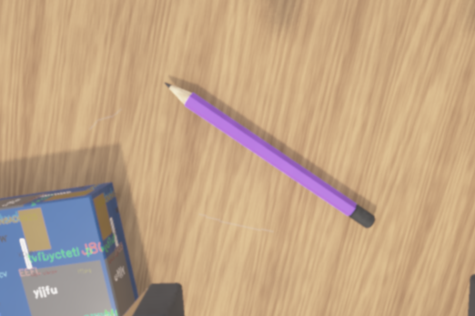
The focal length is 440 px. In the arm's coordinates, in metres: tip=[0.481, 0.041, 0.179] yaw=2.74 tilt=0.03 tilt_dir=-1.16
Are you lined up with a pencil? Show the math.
Pencil: at (274, 156)
Where the gripper would land: (308, 195)
Offset right in the picture ≈ -0.015 m
Offset up in the picture ≈ 0.021 m
Picture right, in the arm's axes = (cos(yaw), sin(yaw)) = (cos(2.74), sin(2.74)) = (-0.920, 0.391)
Picture up, in the arm's axes = (-sin(yaw), cos(yaw)) = (-0.391, -0.920)
Move = offset right · picture right + offset up · picture up = -0.015 · (-0.920, 0.391) + 0.021 · (-0.391, -0.920) = (0.006, -0.025) m
Goal = tip + move = (0.481, 0.041) + (0.006, -0.025) = (0.487, 0.016) m
Length of the move = √(0.006² + (-0.025)²) = 0.026 m
Lined up (within 0.02 m)? 0.026 ≥ 0.02, so no
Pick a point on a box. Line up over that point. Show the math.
Box: at (52, 266)
Where the gripper would land: (308, 195)
Offset right in the picture ≈ -0.116 m
Offset up in the picture ≈ -0.023 m
Picture right, in the arm's axes = (cos(yaw), sin(yaw)) = (cos(2.74), sin(2.74)) = (-0.920, 0.391)
Picture up, in the arm's axes = (-sin(yaw), cos(yaw)) = (-0.391, -0.920)
Move = offset right · picture right + offset up · picture up = -0.116 · (-0.920, 0.391) + (-0.023) · (-0.391, -0.920) = (0.116, -0.024) m
Goal = tip + move = (0.481, 0.041) + (0.116, -0.024) = (0.597, 0.017) m
Length of the move = √(0.116² + (-0.024)²) = 0.118 m
Lined up already (within 0.02 m)? 0.118 ≥ 0.02, so no
